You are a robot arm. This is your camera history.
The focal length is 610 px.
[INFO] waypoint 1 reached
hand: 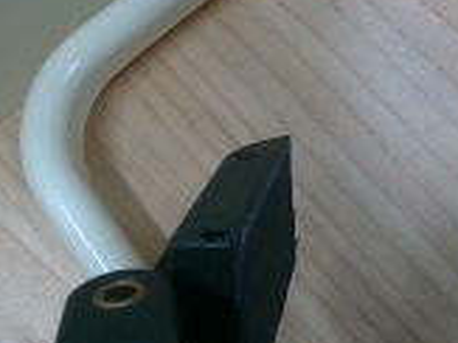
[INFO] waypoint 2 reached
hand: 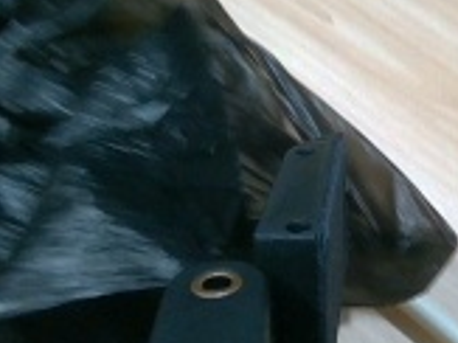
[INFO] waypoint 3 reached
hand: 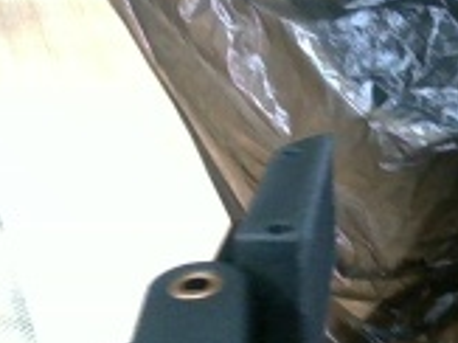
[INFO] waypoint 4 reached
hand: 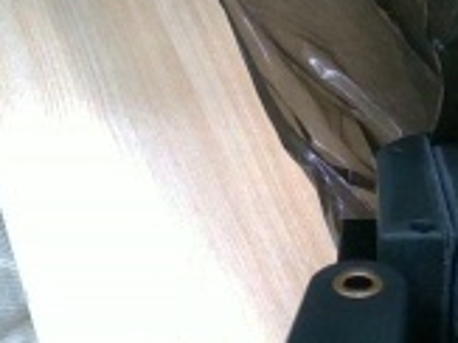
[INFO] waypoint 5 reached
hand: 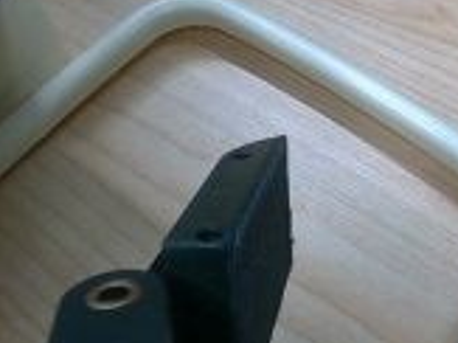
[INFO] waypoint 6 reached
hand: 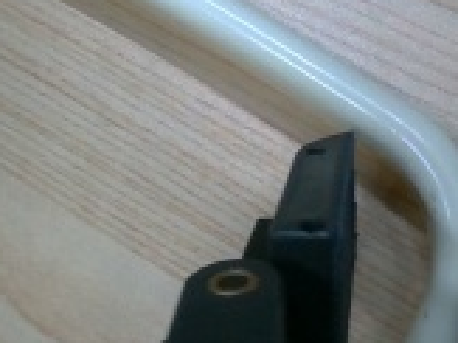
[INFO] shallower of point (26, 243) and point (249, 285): point (249, 285)
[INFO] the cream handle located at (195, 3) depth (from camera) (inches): 4.8
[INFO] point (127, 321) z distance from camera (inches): 4.6
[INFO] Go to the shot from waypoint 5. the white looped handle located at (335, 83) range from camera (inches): 8.0
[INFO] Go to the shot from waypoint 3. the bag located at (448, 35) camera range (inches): 4.7
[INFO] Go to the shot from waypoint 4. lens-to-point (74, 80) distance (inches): 10.3
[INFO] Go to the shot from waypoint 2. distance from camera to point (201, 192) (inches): 4.5
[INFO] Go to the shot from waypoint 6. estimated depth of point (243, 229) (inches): 4.5
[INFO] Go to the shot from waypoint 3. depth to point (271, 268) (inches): 3.0
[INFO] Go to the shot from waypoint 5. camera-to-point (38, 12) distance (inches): 8.4
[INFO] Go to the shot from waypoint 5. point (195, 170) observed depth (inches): 8.1
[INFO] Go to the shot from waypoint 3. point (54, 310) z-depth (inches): 10.5
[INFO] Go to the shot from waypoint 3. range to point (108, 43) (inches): 13.2
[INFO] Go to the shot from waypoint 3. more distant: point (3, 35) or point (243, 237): point (3, 35)
